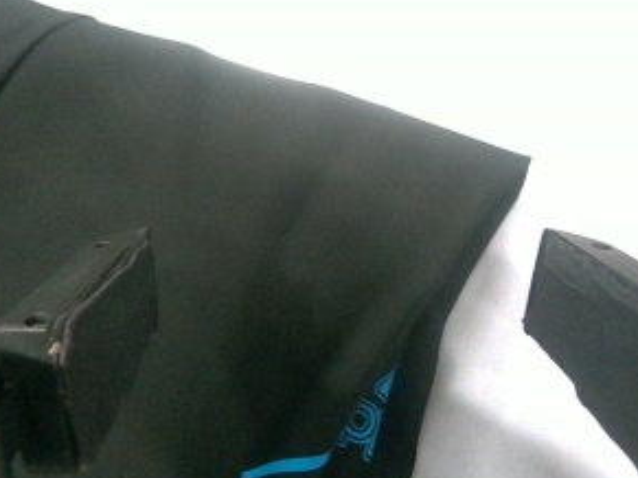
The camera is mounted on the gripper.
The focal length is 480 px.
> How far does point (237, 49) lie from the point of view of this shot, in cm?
Looks like 18.4 cm.
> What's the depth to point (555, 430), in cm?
The depth is 11.6 cm.
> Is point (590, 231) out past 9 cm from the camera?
yep
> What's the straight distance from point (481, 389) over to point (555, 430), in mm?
Around 18 mm.
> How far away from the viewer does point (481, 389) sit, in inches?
That's 4.8 in.
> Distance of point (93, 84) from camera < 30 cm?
yep
